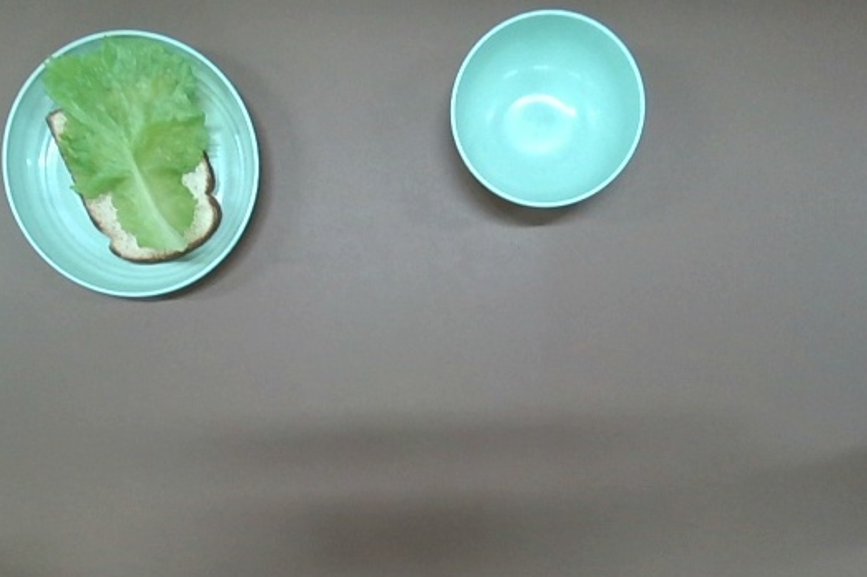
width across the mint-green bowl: 14 cm.
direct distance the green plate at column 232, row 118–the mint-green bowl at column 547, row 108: 24 cm.
